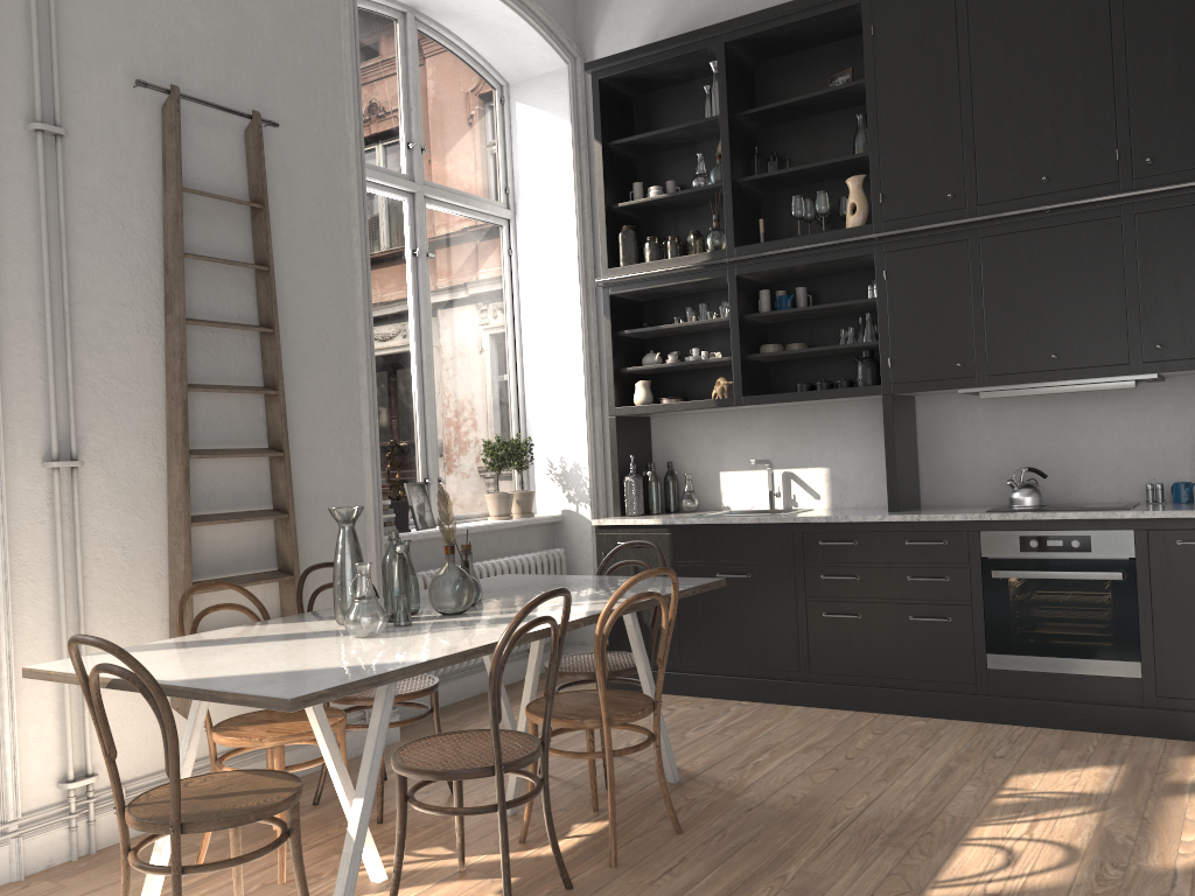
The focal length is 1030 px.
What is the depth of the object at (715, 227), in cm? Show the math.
Endpoints: (716, 190), (722, 250)
Real size ≈ 33.0 cm
Size in the image = √((722 − 716)² + (250 − 190)²) = 60 px
Distance = focal length × real size ÷ size in the image = 1030 × 33.0 ÷ 60 = 566.5 cm
